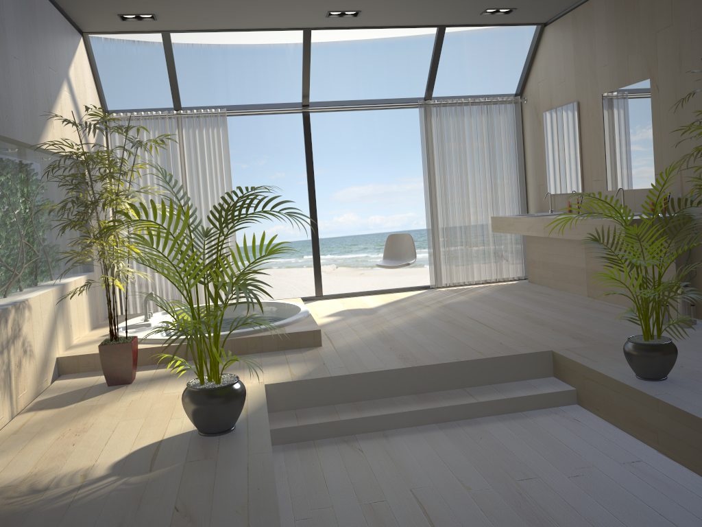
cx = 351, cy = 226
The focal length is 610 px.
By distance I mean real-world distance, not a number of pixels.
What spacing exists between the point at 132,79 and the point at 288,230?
558 cm

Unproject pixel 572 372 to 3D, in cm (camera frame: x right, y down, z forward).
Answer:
(134, 88, 366)

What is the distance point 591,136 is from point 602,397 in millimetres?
3025

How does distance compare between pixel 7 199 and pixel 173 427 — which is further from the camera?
pixel 7 199

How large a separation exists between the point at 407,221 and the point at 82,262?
13687 mm

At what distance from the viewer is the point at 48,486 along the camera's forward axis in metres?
2.40

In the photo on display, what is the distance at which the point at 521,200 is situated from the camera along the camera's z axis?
22.7ft

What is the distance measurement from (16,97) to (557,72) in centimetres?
487

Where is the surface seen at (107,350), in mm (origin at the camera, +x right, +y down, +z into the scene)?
(-1503, 764, 3743)

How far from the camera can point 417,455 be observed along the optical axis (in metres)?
3.08

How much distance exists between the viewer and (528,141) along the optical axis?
689 cm

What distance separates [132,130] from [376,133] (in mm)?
11240

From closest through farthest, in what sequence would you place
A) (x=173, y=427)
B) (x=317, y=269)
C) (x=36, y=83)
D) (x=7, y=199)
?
(x=173, y=427)
(x=7, y=199)
(x=36, y=83)
(x=317, y=269)

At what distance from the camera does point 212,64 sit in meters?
16.2

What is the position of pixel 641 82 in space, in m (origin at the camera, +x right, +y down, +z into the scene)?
(2.35, -1.17, 4.91)

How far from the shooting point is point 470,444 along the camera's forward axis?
3.16m

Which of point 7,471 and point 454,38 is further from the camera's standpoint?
point 454,38

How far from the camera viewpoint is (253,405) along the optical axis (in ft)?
10.6

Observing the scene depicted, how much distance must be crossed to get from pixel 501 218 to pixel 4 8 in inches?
190

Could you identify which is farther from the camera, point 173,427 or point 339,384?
point 339,384

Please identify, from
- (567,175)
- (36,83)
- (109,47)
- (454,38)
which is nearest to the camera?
(36,83)

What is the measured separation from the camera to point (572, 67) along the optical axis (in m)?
5.87

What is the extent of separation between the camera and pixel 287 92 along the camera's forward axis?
16.7m
